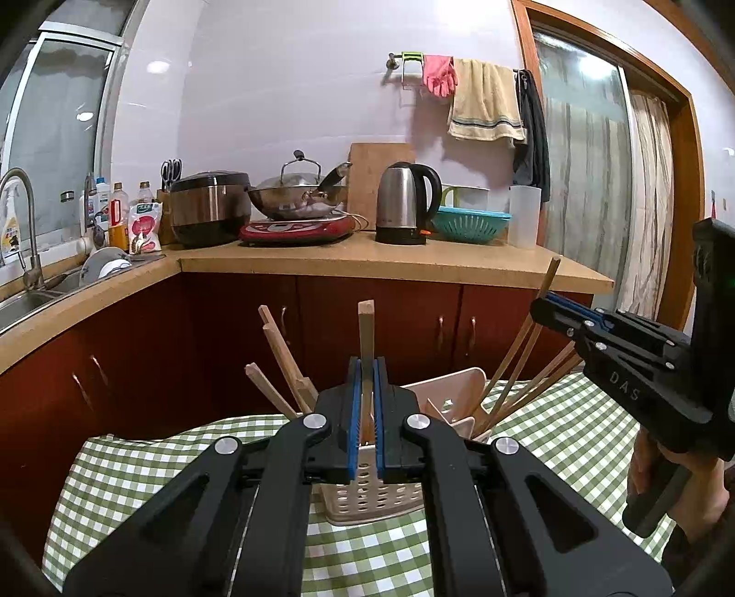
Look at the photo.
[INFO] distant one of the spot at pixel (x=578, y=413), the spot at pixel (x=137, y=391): The spot at pixel (x=137, y=391).
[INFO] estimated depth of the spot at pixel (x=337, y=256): 24 in.
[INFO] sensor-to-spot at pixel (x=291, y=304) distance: 25 in.
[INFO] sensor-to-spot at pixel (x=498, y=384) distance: 20 in.
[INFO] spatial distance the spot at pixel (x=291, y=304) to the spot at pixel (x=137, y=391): 18 in.
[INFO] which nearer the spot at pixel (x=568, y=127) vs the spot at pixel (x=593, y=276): The spot at pixel (x=593, y=276).
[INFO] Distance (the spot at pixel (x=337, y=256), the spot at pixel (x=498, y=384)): 17 in.
